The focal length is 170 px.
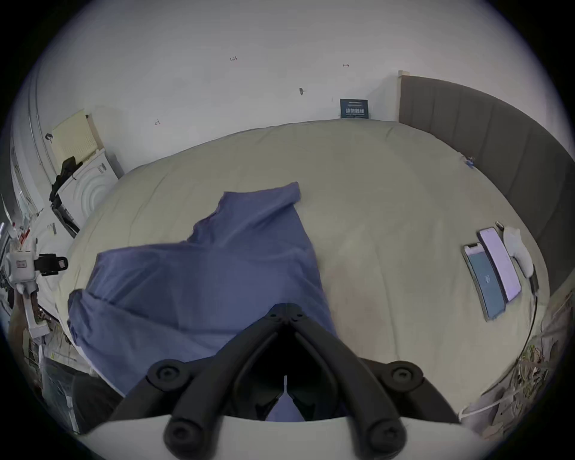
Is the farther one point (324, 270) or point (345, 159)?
point (345, 159)

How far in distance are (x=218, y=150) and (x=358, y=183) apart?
616mm

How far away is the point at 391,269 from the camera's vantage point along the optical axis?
0.21m

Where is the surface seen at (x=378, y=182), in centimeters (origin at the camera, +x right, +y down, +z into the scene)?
(19.9, -10.6, 33.3)

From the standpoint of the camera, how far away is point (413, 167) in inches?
13.87

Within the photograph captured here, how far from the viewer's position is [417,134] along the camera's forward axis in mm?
504

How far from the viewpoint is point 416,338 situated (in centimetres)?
13.8

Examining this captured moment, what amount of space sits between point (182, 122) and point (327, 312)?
1.25m

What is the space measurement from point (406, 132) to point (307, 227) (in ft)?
2.24

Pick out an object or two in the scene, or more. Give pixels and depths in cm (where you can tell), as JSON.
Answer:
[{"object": "grey padded headboard", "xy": [498, 139]}, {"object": "shirt", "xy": [203, 273], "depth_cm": 22.5}]

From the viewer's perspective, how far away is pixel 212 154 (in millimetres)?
636

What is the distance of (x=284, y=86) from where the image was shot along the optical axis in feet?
2.37

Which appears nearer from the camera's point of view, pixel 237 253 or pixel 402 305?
pixel 402 305

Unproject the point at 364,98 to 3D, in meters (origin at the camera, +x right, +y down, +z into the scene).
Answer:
(0.453, -0.783, 0.740)

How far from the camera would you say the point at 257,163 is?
1.552 ft

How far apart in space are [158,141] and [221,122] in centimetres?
52.7

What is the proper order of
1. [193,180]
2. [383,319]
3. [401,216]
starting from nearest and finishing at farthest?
[383,319]
[401,216]
[193,180]

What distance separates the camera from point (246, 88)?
28.40 inches
